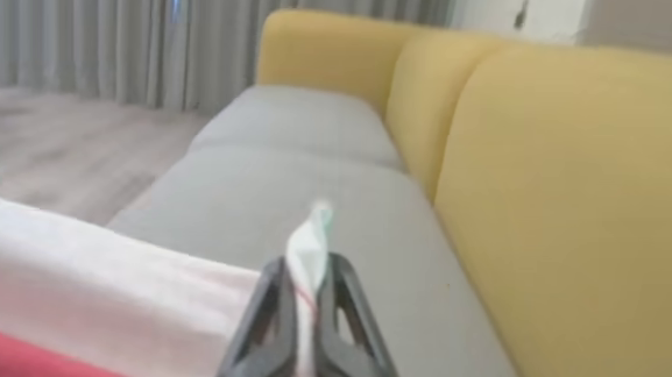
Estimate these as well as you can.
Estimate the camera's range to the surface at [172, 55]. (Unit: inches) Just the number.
129.4

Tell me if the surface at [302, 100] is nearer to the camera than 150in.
yes

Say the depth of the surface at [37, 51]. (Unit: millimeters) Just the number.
3274

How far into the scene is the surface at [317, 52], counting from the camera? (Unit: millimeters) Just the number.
2466

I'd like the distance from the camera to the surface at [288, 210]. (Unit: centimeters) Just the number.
89.1

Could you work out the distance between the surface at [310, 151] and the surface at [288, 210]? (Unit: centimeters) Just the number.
44.6

